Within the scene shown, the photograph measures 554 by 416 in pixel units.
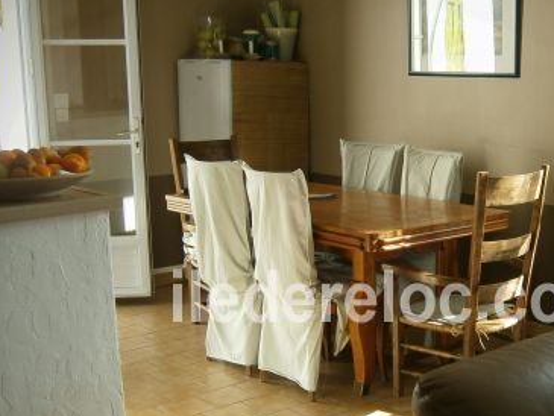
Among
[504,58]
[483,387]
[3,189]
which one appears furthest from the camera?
[504,58]

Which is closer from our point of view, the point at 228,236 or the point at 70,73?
the point at 228,236

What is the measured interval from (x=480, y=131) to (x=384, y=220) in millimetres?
1293

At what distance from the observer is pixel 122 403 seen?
9.87 feet

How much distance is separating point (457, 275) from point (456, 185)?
504 millimetres

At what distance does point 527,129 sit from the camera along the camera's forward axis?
4.94 meters

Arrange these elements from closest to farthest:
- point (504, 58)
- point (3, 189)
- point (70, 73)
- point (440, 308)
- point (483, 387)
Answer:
point (483, 387) → point (3, 189) → point (440, 308) → point (504, 58) → point (70, 73)

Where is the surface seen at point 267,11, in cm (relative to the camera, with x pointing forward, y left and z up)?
(659, 5, 134)

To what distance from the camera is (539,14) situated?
484cm

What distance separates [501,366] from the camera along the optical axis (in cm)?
206

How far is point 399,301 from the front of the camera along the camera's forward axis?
4130 mm

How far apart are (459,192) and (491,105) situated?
0.56 metres

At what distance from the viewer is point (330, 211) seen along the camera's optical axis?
4.55 meters

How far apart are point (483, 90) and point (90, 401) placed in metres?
3.11

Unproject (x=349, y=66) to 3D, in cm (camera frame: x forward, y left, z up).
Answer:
(615, -48, 92)

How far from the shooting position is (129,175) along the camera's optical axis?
6159mm

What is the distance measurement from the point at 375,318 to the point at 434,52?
198 centimetres

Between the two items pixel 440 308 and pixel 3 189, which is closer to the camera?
pixel 3 189

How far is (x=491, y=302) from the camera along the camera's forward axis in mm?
4003

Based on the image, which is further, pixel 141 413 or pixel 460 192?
pixel 460 192

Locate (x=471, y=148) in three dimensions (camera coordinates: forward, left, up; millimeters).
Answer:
(5300, -1119, 349)

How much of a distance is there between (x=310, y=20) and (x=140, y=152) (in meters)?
1.47

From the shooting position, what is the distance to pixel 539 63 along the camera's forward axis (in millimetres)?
4853
